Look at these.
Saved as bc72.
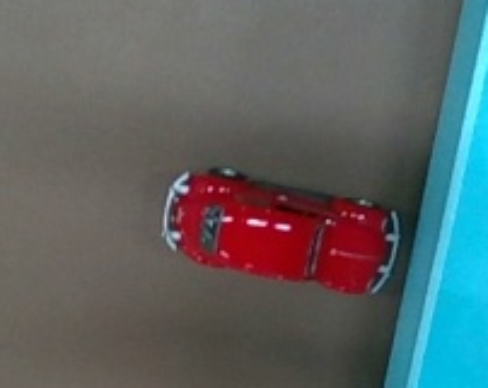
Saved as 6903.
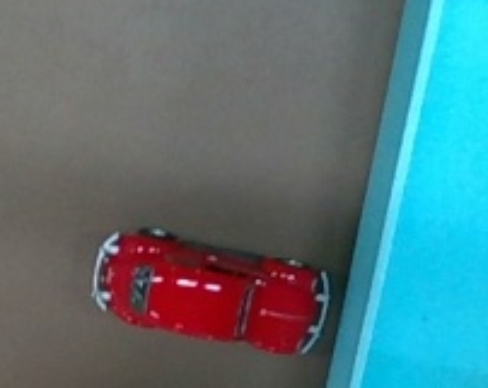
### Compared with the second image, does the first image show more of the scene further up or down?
Down.

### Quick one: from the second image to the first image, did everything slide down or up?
Up.

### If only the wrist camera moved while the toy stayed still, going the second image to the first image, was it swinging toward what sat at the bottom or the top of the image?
The bottom.

